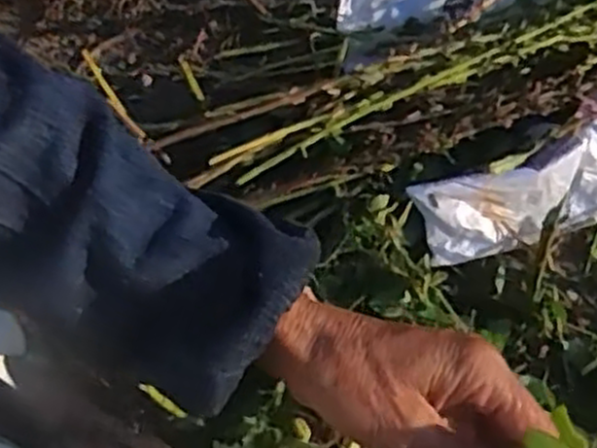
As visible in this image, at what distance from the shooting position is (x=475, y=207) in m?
1.297

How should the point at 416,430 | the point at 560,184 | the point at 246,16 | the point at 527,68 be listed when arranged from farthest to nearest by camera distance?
the point at 246,16 > the point at 527,68 > the point at 560,184 > the point at 416,430

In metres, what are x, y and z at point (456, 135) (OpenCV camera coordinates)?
(0.270, -0.151, 1.313)

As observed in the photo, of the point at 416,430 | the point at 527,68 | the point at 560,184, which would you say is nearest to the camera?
the point at 416,430

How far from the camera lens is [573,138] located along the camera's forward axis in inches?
50.45

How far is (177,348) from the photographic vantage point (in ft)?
1.059

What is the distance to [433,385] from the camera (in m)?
0.328

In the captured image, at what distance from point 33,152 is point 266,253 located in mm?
109

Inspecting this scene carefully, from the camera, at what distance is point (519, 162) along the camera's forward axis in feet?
4.238

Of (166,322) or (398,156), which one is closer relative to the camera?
(166,322)

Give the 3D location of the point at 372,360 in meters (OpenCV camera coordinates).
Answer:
(0.032, 0.058, 0.327)

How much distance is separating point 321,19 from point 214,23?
0.746ft

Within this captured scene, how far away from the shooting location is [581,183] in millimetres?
1294

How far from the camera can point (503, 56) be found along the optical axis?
1.347m

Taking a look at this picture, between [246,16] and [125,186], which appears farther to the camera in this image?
[246,16]

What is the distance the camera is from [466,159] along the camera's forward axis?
132.5 centimetres

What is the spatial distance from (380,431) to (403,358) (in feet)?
0.107

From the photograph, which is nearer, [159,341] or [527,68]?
[159,341]

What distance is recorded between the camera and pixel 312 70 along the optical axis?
1.522 m

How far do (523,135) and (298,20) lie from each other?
0.534m

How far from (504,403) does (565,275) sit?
102.2 cm

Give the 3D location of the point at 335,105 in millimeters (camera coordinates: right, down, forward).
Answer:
(65, -205, 1333)

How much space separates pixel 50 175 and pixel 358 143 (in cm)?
104.1
